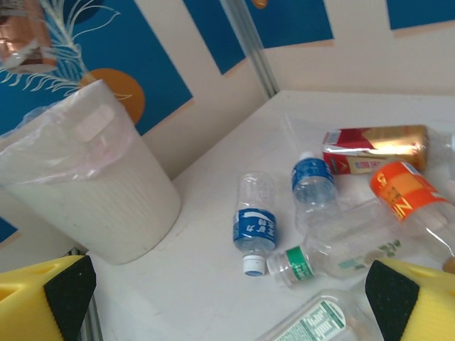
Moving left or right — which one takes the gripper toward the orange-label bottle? right
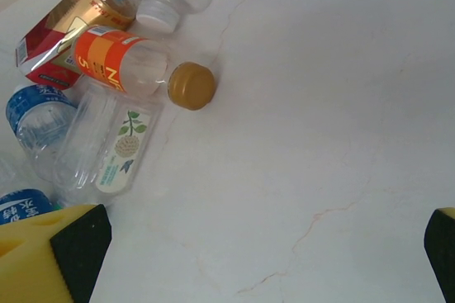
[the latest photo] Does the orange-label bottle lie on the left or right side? left
